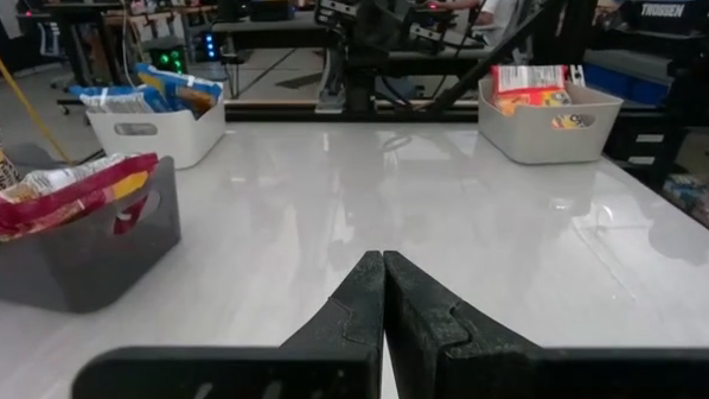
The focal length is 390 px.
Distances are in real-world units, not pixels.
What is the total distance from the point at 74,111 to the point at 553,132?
14.736 ft

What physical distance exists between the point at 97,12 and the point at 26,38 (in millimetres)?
1805

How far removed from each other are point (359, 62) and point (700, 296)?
563mm

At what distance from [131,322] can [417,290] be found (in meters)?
0.285

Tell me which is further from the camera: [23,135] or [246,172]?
[23,135]

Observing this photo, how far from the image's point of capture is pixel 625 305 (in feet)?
0.957

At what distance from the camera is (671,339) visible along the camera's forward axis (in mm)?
263

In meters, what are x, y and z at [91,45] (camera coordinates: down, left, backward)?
(-1.488, 2.547, -3.658)

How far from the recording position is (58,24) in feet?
11.029

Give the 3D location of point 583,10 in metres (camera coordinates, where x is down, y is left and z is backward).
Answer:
(-0.297, -0.360, -0.607)

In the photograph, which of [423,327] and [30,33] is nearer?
[423,327]

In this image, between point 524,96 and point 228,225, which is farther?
point 524,96

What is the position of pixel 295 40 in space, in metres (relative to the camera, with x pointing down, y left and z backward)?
(-0.439, 0.163, -1.065)

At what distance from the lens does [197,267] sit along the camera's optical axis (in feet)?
1.128

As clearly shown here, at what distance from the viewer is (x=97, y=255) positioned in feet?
0.913

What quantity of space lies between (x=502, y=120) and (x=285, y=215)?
34.8cm

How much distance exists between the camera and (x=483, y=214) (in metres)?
0.420

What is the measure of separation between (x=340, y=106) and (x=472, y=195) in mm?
374

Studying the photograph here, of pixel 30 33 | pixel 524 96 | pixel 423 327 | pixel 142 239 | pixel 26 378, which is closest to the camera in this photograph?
pixel 423 327

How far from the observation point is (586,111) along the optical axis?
1.642 ft

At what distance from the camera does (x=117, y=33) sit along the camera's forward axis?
3740 millimetres

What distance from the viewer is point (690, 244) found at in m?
0.358

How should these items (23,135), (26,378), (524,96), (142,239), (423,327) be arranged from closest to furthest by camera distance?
(423,327)
(26,378)
(142,239)
(524,96)
(23,135)
